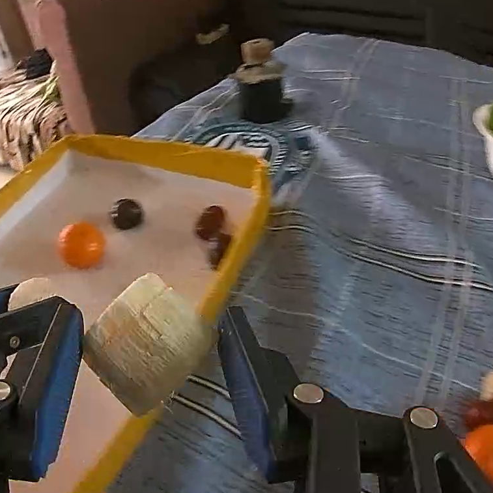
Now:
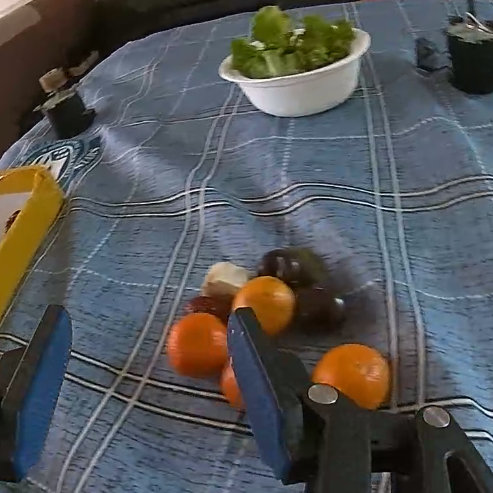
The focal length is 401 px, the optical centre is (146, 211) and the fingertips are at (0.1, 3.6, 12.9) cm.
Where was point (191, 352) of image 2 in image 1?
[489, 469]
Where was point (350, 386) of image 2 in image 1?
out of view
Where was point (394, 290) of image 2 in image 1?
out of view
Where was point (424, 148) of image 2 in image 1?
out of view
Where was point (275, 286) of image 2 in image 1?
out of view
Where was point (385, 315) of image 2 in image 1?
out of view
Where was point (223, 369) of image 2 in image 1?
out of view
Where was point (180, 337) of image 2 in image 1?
[484, 452]
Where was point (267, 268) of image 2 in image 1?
out of view
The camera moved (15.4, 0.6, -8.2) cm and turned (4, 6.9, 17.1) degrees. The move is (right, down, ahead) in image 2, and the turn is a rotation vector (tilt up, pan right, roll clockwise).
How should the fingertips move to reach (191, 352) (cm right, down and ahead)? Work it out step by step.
Same point in image 1: (489, 469)
Lens distortion: too large to triangulate
Estimated depth ≈ 19.7 cm
Right of the camera ≈ 2.3 cm
Down from the camera ≈ 7.2 cm
Offset = (right, down, depth) − fingertips = (2.3, 7.2, 19.7) − (0.1, 3.6, 12.9) = (2.2, 3.6, 6.8) cm
If I closed now, would that point be between the fingertips? no
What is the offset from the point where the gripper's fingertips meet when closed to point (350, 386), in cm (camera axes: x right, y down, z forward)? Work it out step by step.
Same point in image 1: out of view, so can't triangulate
Estimated depth ≈ 14.5 cm
Right of the camera ≈ 8.8 cm
Down from the camera ≈ 7.6 cm
Offset = (right, down, depth) − fingertips = (8.8, 7.6, 14.5) − (0.1, 3.6, 12.9) = (8.7, 4.0, 1.6) cm
If I closed now, would that point be between the fingertips? no
